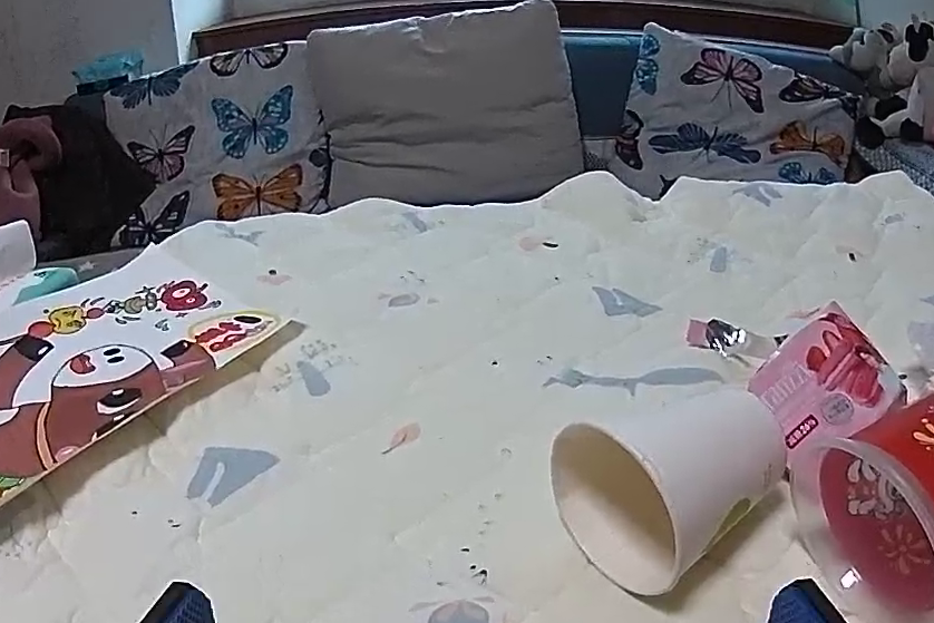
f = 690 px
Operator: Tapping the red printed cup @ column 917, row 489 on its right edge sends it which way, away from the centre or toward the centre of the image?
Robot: toward the centre
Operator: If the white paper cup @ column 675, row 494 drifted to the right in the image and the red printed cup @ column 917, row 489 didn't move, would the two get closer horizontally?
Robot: yes
